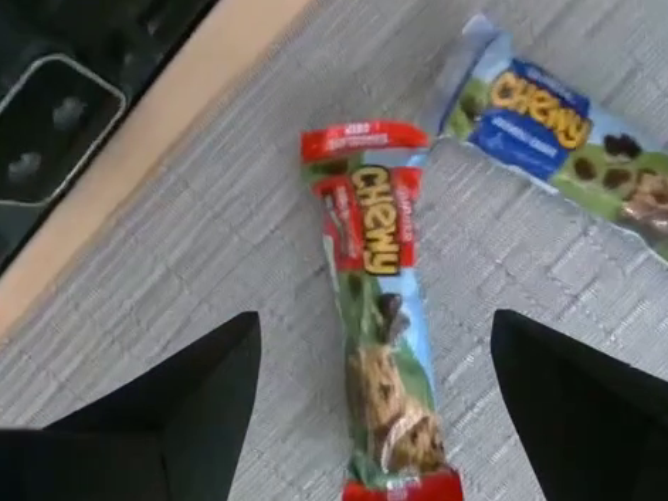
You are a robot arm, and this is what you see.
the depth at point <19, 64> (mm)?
It's 95mm away.

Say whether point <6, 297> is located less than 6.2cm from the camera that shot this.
no

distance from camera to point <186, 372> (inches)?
The depth is 2.9in.

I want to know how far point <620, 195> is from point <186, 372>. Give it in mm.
approx 145mm

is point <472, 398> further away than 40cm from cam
no

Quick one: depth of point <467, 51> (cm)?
14.4cm, roughly.

